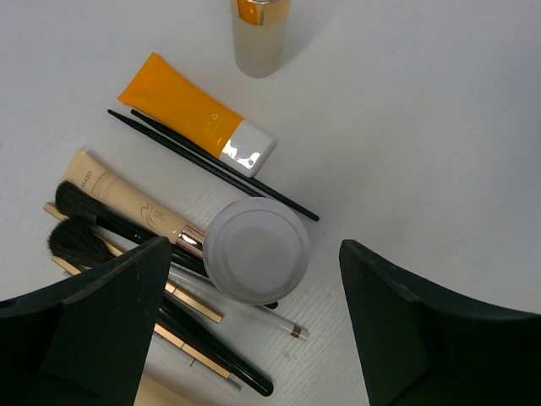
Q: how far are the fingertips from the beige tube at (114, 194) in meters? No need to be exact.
0.13 m
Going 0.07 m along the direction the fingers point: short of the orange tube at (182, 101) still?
Yes
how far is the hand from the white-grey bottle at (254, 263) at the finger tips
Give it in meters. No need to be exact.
0.05 m
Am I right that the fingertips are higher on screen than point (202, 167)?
No
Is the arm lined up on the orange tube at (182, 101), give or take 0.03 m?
No
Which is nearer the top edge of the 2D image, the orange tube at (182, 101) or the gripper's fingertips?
The orange tube at (182, 101)
